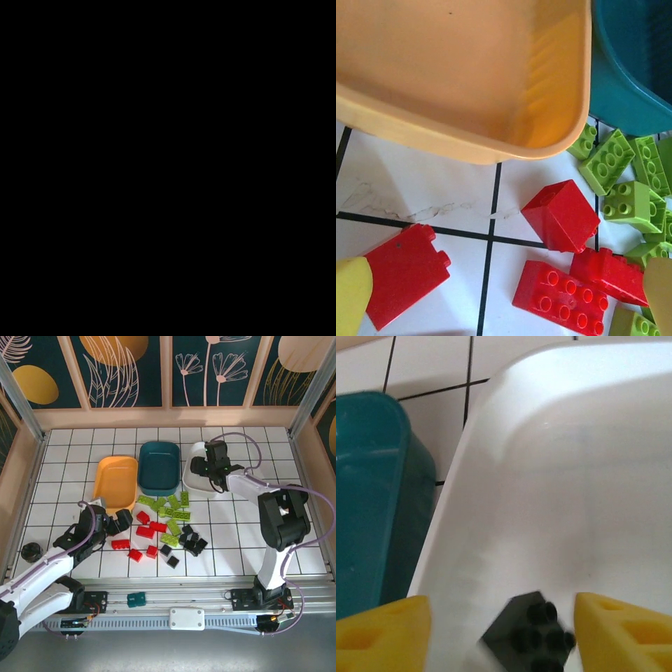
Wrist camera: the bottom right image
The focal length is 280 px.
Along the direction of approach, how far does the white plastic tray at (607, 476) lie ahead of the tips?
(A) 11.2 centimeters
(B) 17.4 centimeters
A
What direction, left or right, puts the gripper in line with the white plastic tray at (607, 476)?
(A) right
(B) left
A
